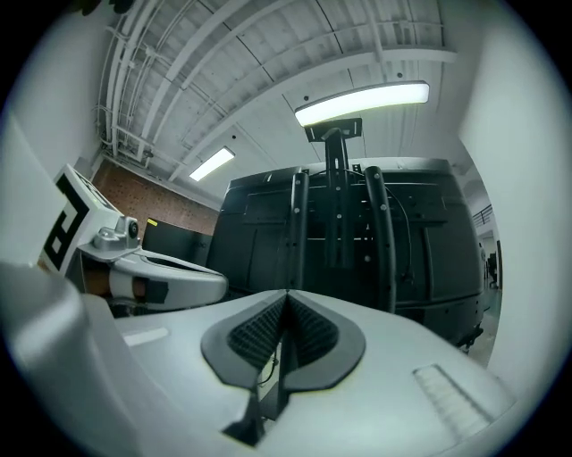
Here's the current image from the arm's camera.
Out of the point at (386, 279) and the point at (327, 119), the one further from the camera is the point at (327, 119).
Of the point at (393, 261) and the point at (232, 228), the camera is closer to the point at (393, 261).
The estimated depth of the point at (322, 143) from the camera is one hundred sixty-five centimetres.
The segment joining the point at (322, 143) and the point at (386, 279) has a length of one hundred ninety-one centimetres.
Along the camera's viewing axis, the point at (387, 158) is forty-seven centimetres out.
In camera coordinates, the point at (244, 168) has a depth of two hundred twenty-nine centimetres.
